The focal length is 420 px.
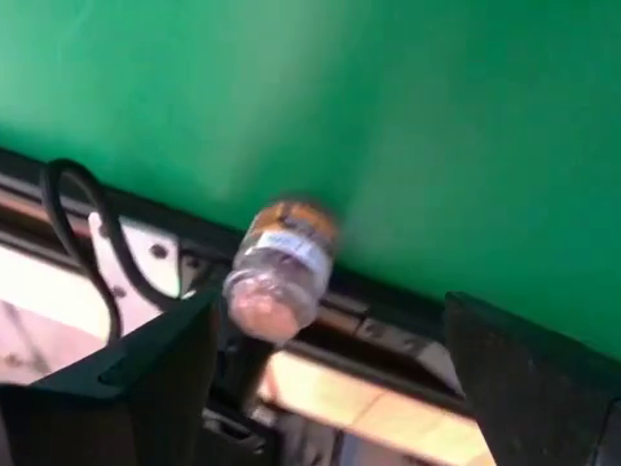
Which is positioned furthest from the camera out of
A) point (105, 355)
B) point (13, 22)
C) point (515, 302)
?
point (515, 302)

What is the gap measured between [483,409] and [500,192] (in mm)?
106

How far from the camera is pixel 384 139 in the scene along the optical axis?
0.546ft

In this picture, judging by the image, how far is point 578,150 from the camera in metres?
0.153

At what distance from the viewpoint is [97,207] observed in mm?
193

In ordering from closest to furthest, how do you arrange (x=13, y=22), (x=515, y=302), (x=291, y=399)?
(x=13, y=22) → (x=515, y=302) → (x=291, y=399)

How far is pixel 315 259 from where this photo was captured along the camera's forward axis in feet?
0.559

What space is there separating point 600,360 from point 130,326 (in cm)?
26.7

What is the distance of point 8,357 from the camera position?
3.115 m

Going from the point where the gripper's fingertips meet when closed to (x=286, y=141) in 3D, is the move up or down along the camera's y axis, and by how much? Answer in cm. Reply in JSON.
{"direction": "up", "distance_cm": 5.9}

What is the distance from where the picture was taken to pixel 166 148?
0.193 metres

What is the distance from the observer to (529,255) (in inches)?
7.47

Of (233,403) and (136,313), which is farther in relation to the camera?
(136,313)

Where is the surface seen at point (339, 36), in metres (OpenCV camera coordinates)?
(0.010, -0.067, 0.143)

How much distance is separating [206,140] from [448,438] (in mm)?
288

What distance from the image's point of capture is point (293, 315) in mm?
168

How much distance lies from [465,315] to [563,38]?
95mm

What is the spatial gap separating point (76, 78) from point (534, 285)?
22.8 centimetres

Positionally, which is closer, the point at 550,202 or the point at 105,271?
the point at 550,202

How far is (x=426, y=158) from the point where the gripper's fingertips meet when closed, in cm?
8.8

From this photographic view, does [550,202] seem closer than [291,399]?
Yes

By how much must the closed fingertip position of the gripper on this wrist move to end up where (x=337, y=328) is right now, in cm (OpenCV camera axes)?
(1.2, 3.3, 12.5)

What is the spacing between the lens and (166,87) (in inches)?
6.75

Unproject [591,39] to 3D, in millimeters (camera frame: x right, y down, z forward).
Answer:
(83, -57, 130)

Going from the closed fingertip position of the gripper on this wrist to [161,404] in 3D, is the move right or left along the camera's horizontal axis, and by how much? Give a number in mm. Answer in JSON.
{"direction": "left", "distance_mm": 28}

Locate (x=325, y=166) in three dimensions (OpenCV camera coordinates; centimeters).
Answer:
(0.6, -2.9, 18.1)
